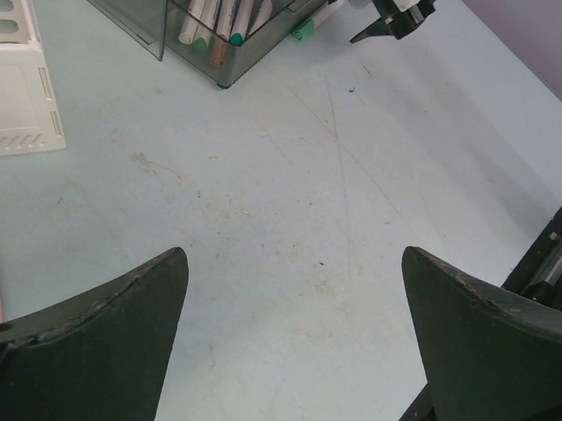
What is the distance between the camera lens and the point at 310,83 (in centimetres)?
39.3

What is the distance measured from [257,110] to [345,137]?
91 mm

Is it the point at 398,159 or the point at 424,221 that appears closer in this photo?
the point at 424,221

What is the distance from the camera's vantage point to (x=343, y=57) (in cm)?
43.3

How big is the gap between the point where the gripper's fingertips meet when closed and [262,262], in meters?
0.138

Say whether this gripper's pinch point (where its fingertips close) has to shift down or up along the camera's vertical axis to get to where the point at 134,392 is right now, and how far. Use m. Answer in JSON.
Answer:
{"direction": "down", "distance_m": 0.032}

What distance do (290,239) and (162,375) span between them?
0.184 metres

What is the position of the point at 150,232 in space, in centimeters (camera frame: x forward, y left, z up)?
(26.7, 9.1, -1.6)

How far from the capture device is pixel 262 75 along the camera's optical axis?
37.5 cm

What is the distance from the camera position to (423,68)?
477 millimetres

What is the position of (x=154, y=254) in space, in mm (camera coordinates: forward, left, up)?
(261, 86, -30)

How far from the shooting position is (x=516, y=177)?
44.0cm

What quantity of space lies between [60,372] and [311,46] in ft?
1.370

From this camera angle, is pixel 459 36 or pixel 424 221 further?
pixel 459 36

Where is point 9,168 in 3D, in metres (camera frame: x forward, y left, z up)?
(0.256, 0.180, 0.028)

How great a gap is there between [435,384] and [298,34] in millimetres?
392

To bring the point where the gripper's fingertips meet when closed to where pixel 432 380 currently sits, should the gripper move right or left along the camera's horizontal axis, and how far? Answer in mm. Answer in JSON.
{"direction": "right", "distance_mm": 43}

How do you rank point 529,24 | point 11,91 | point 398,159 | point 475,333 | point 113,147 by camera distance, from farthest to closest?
point 529,24, point 398,159, point 113,147, point 11,91, point 475,333

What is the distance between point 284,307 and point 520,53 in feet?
2.058

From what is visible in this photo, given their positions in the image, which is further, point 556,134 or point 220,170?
point 556,134

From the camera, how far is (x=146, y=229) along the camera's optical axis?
0.876 feet

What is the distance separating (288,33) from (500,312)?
39.9cm

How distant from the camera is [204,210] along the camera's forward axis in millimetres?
288

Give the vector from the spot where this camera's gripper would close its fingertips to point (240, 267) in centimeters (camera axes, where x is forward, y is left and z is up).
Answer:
(12.7, 3.4, -2.3)

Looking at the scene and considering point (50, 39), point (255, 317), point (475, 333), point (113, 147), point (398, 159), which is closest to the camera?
point (475, 333)

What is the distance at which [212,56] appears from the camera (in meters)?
0.322

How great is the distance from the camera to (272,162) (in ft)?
1.083
